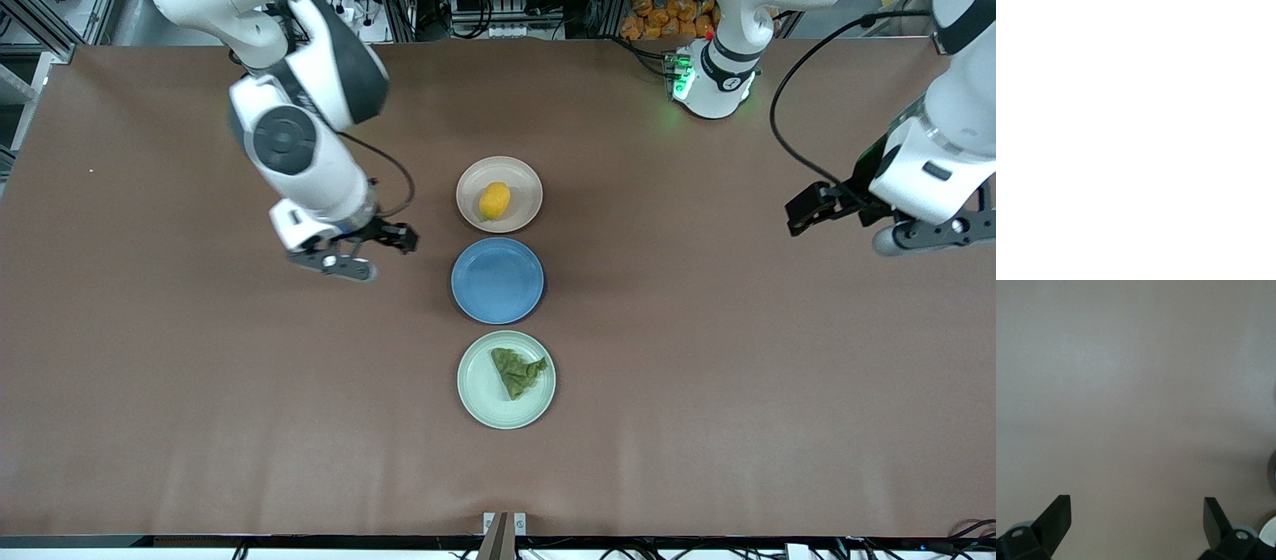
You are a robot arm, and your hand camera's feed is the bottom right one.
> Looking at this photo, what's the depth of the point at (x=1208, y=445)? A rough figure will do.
Depth: 593 millimeters.
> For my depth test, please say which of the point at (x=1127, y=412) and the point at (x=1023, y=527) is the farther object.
I'd go with the point at (x=1127, y=412).
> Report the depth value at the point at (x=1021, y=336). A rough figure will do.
I'd estimate 604 millimeters.
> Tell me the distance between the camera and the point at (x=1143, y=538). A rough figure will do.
Roughly 648 millimeters.
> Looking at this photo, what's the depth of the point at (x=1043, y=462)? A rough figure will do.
The depth is 647 millimeters.
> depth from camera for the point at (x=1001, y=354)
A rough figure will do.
Maybe 616 millimeters.
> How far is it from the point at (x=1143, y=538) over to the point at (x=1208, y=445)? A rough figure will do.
My estimate is 328 millimeters.
